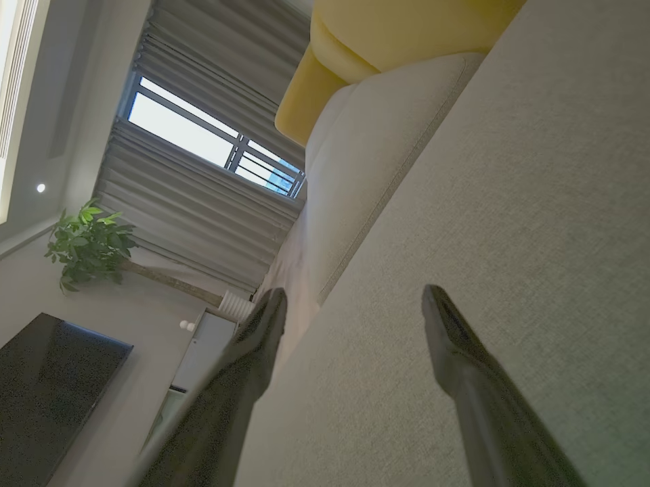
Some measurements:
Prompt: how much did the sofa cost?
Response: can't tell from a photo

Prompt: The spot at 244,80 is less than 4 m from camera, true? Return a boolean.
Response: True

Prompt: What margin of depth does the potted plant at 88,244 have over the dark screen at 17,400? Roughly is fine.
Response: Roughly 1.0 m

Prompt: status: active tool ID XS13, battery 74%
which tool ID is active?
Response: The active tool ID is XS13.

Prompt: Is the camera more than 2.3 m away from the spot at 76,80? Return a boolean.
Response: True

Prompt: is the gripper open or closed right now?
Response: open

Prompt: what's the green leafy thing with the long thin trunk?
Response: a potted plant

